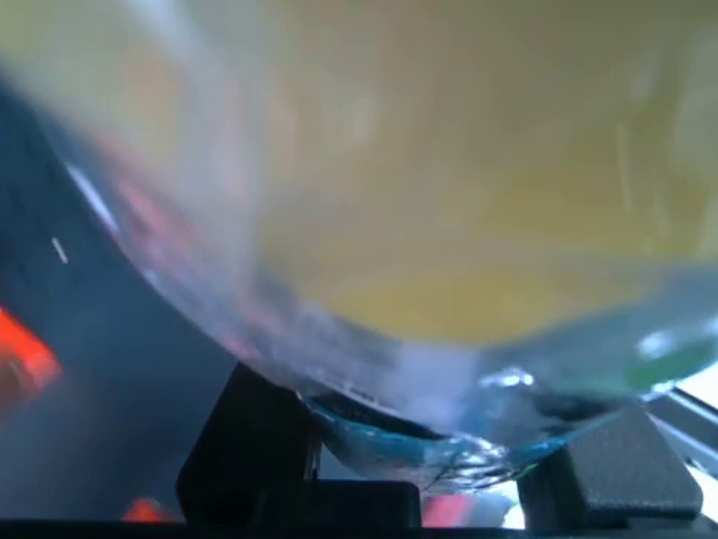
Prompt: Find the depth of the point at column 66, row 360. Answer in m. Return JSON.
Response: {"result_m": 0.322}

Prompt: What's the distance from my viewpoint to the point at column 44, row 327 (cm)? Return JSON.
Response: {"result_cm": 32.3}

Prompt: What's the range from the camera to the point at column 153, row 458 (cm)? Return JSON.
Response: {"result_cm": 29.8}

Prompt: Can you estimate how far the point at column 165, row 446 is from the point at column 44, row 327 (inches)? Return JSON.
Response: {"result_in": 4.4}

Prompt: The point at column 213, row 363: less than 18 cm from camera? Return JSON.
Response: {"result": false}

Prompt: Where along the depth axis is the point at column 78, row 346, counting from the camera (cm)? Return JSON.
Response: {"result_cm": 32.7}

